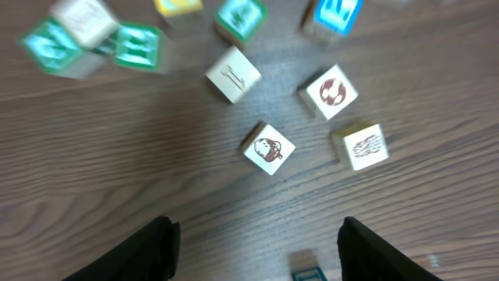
Want the teal-faced cube at (141, 51) closer to the image centre? Push it from which side, right or left?
Left
Suppose the robot is aiming for the small cube at (267, 148) but is positioned above the teal-faced cube at (141, 51) by mistake. To fix this, should it move left or right?
Right
Starting a slow downward pan at the top of the picture, which would a viewer see before the other: the wooden cube at (232, 74) or the small cube at (267, 148)?
The wooden cube
Scanning the photo from top to bottom, do you reach the teal-faced cube at (141, 51) after the small cube at (267, 148)?
No
